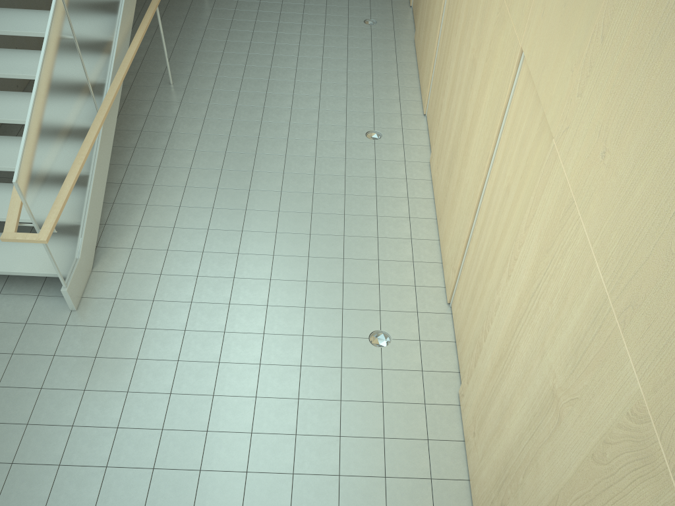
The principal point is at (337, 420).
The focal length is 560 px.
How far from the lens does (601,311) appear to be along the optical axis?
213 centimetres

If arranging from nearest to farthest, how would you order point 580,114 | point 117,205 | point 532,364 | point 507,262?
point 580,114 → point 532,364 → point 507,262 → point 117,205

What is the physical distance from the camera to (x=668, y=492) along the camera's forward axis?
1678mm

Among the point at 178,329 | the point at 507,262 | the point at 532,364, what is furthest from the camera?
the point at 178,329

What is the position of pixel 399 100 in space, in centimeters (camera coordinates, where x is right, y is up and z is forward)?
(75, 388, 679)

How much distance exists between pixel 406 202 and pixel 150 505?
3.91 meters

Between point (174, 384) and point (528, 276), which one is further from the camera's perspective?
point (174, 384)

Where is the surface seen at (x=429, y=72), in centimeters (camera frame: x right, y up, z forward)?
(104, 394, 633)

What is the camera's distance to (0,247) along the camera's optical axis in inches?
189

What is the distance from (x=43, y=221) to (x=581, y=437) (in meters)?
3.96

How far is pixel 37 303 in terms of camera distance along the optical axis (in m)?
4.70

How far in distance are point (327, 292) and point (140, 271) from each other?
166 cm

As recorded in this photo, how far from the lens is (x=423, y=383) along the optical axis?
4404 millimetres

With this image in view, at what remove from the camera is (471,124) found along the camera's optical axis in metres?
4.27

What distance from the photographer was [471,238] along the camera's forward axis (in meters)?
4.26

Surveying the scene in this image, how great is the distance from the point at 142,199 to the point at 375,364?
9.85ft

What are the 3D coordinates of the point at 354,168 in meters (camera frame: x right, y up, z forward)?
(0.19, 2.69, 5.97)

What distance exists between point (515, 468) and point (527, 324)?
30.1 inches

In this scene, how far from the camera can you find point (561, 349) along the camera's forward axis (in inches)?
97.4

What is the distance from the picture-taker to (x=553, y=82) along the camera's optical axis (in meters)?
2.69

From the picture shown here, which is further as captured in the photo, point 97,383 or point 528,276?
point 97,383

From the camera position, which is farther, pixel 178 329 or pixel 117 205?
pixel 117 205

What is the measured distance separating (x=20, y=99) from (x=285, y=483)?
4547 millimetres
